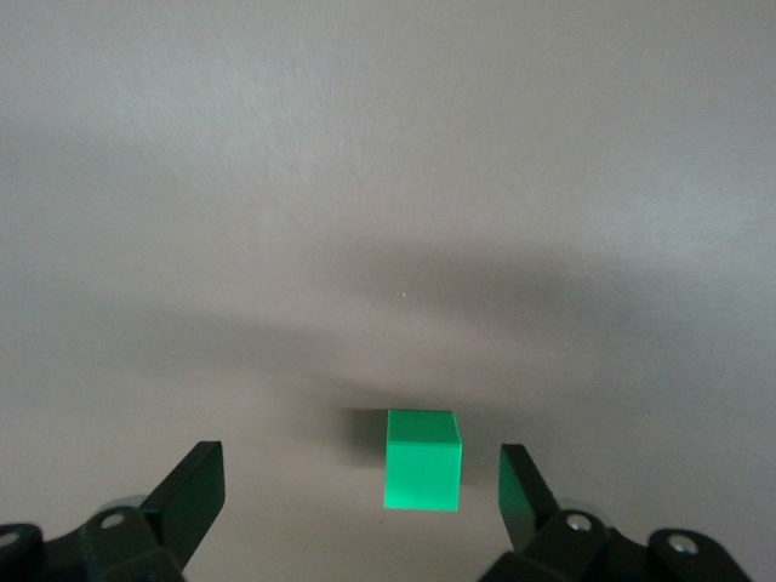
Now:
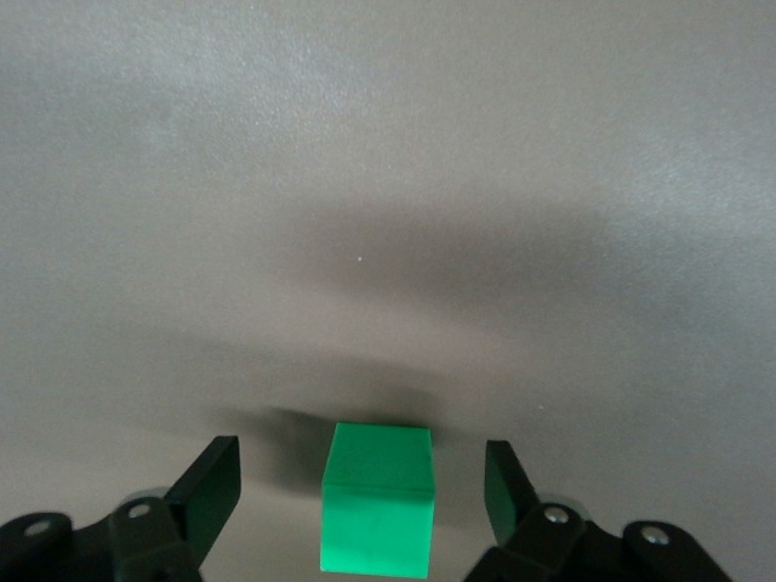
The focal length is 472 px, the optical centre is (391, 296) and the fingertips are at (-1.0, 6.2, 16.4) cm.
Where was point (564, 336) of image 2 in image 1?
[545, 342]
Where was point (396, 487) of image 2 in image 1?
[435, 445]
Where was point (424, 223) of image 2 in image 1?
[438, 255]
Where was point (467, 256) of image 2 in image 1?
[471, 281]
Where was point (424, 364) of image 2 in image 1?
[448, 363]
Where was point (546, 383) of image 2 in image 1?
[535, 377]
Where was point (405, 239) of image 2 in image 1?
[426, 268]
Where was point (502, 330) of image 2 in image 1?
[501, 338]
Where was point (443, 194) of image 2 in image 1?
[450, 234]
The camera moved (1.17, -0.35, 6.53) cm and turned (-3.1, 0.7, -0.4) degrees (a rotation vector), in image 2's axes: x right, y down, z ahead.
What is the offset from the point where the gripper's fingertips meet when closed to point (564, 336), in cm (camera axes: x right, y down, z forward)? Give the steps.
In image 1: (545, 342)
Lens distortion: small
With the camera's turn undone = (545, 342) rotated by (3.1, -0.7, 0.4) degrees = (538, 317)
Disparity in x = 538 - 564 = -26 px
Pixels from centre = 538 - 391 = 147 px
Depth = (focal length * move right - pixels from centre * move ahead) / disparity = (472 * 1.17 - 147 * 6.53) / (-26) = (552.24 - 959.91) / (-26) = -407.67 / (-26) = 15.7 cm
Right of the camera = (x - centre x) * depth / focal length = (564 - 391) * 15.7 / 472 = 5.8 cm
Down from the camera = (y - centre y) * depth / focal length = (336 - 296) * 15.7 / 472 = 1.3 cm
Offset = (right, down, depth) - fingertips = (5.8, 1.3, 15.7) - (-1.0, 6.2, 16.4) = (6.8, -4.9, -0.7) cm
Between the fingers? no
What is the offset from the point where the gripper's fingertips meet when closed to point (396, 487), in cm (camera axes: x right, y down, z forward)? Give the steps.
In image 1: (435, 445)
Lens distortion: small
With the camera's turn undone = (435, 445) rotated by (3.1, -0.7, 0.4) degrees = (428, 418)
Disparity in y = 418 - 487 = -69 px
Pixels from centre = 418 - 296 = 122 px
Depth = (focal length * move down - pixels from centre * move ahead) / disparity = (472 * (-0.35) - 122 * 6.53) / (-69) = (-165.2 - 796.66) / (-69) = -961.86 / (-69) = 13.9 cm
Right of the camera = (x - centre x) * depth / focal length = (396 - 391) * 13.9 / 472 = 0.1 cm
Down from the camera = (y - centre y) * depth / focal length = (487 - 296) * 13.9 / 472 = 5.6 cm
Offset = (right, down, depth) - fingertips = (0.1, 5.6, 13.9) - (-1.0, 6.2, 16.4) = (1.1, -0.6, -2.5) cm
Between the fingers? yes
